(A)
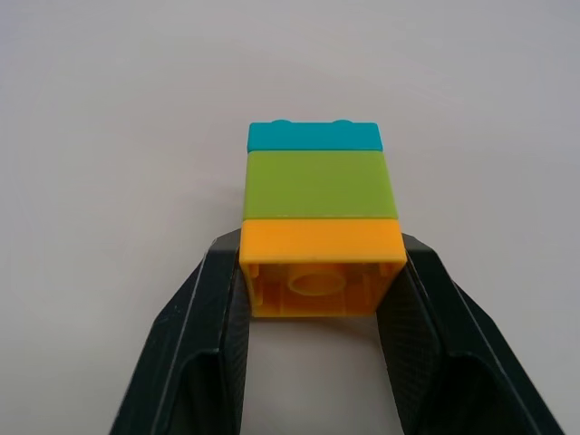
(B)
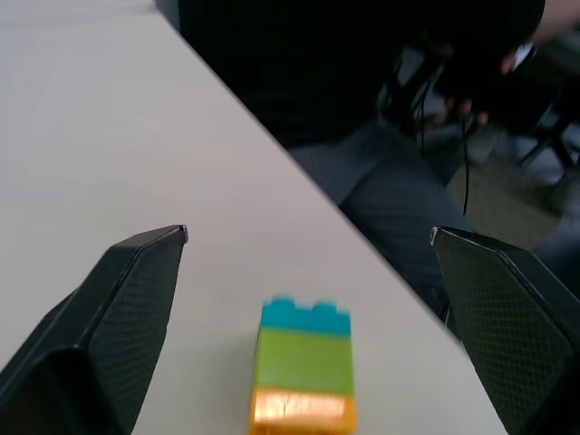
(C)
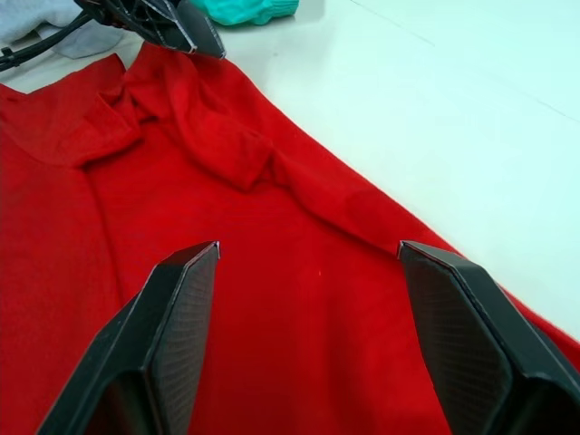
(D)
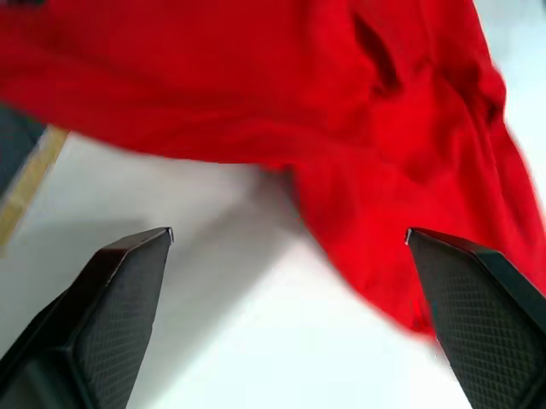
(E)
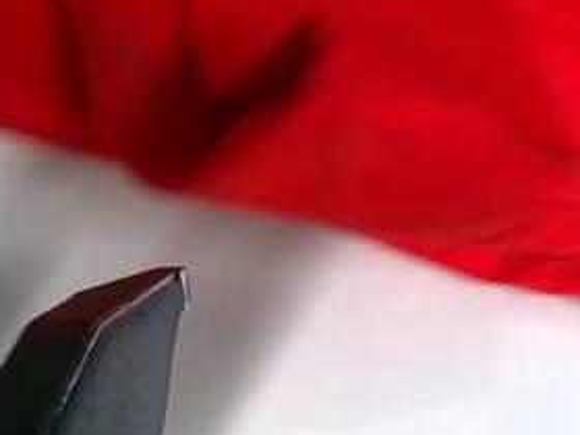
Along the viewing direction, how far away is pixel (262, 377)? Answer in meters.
0.138m.
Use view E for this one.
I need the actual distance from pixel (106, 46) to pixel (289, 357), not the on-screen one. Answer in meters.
0.059m.
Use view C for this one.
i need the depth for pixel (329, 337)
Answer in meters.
0.157m.
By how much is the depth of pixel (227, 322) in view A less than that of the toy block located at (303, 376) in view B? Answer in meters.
0.050m.
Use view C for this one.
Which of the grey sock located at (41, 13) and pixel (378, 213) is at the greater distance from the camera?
The grey sock located at (41, 13).
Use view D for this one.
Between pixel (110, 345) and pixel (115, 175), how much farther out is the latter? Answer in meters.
0.042m.
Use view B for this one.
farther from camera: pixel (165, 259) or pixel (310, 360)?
Pixel (310, 360).
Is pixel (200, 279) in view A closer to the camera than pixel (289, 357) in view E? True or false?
True.
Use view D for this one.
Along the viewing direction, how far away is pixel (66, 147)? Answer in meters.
0.100m.
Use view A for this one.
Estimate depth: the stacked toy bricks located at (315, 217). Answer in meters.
0.075m.
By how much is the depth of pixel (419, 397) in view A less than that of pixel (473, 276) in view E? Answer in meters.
0.103m.
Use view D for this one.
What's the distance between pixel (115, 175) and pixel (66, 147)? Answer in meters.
0.016m.
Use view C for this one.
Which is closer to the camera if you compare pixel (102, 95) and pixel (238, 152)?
Pixel (238, 152).
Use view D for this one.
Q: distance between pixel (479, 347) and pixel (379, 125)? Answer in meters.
0.128m.
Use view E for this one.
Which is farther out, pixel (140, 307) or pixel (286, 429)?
Pixel (286, 429).
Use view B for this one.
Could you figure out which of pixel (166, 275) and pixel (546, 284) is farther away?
Pixel (166, 275).
